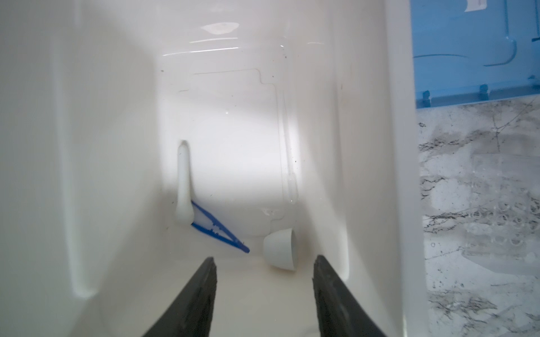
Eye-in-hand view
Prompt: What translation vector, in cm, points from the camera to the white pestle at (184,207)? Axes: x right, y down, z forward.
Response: (-10.8, 6.0, 26.3)

